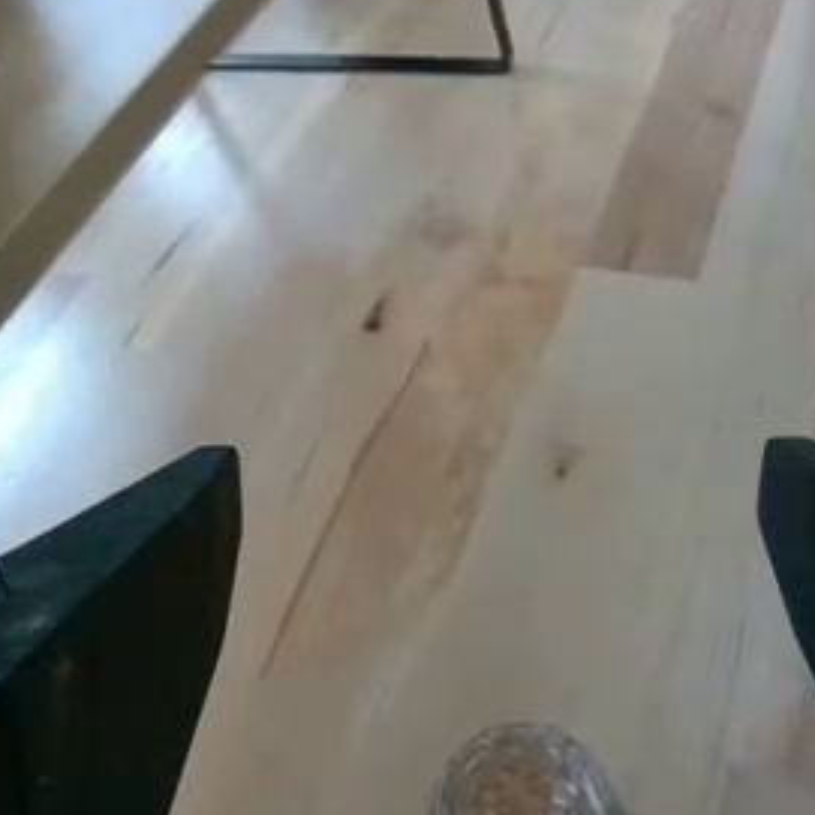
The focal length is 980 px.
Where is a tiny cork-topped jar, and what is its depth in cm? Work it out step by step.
Pixel: (515, 792)
Edge pixels: (437, 784), (608, 784)
Span in pixels = 608 - 437 = 171 px
Real span ≈ 3.6 cm
Depth = focal length * real span / span in pixels = 980 * 3.6 / 171 = 20.6 cm
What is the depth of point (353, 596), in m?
0.304
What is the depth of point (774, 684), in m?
0.254
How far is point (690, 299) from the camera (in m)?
0.348
